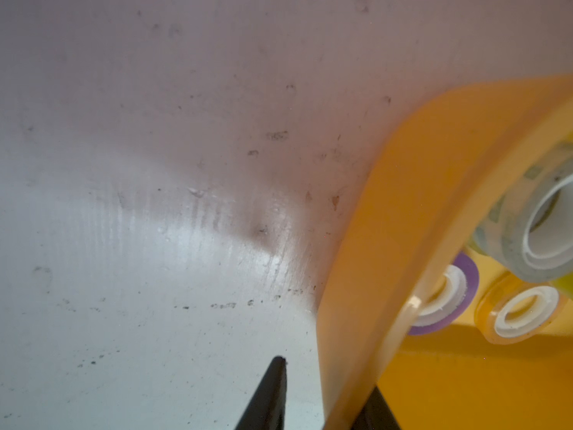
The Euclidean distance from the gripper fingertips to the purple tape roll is 91 mm.
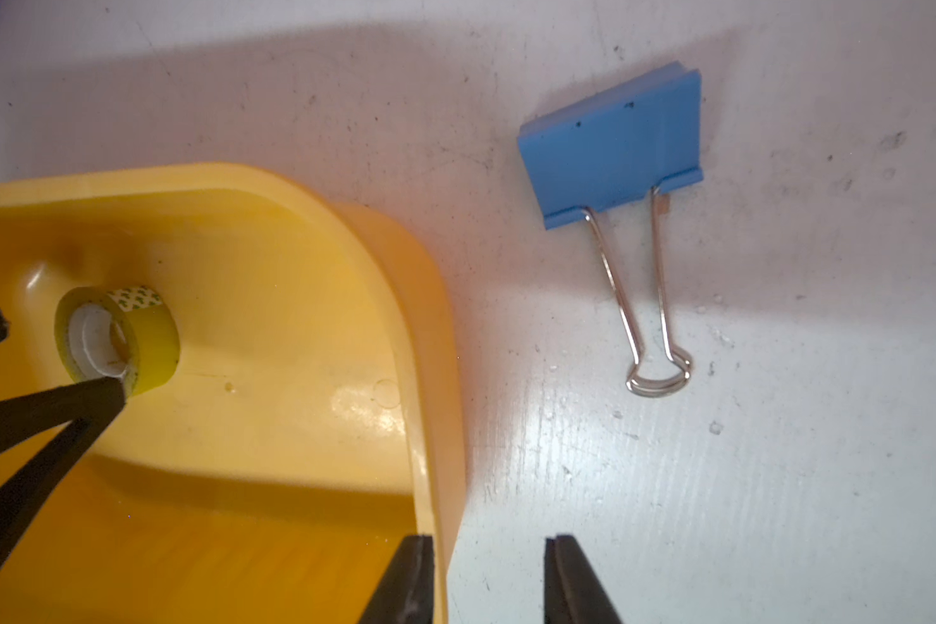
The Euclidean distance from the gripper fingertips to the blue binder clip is 106 mm.
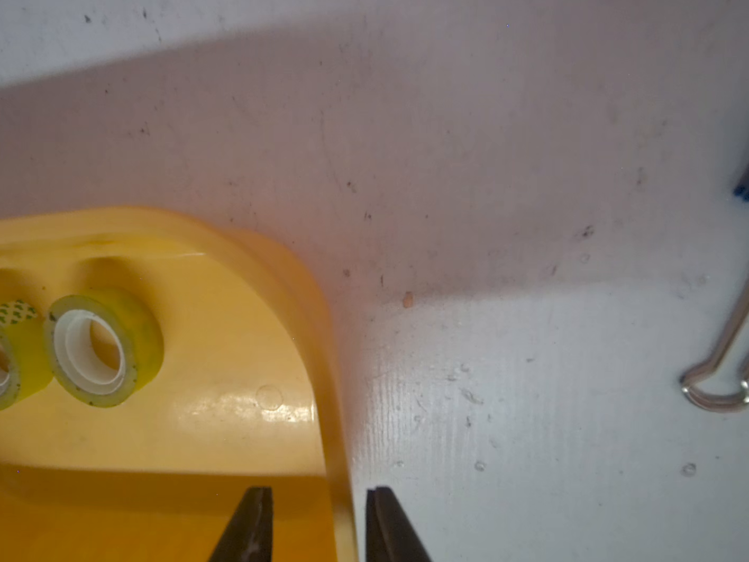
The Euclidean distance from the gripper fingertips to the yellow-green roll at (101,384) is 118 mm.
